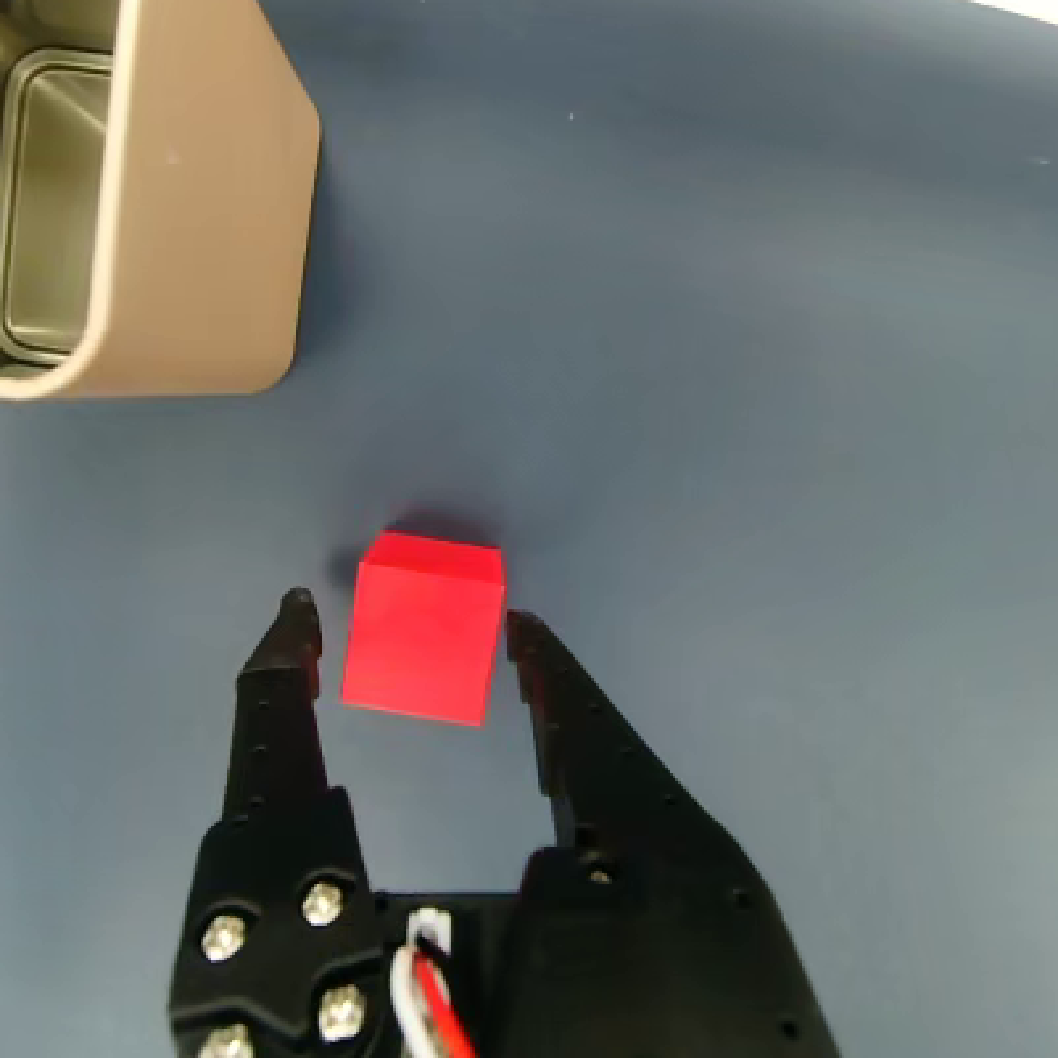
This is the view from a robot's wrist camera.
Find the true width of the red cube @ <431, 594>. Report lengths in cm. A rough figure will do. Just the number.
3

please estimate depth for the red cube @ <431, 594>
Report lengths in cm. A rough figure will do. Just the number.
14

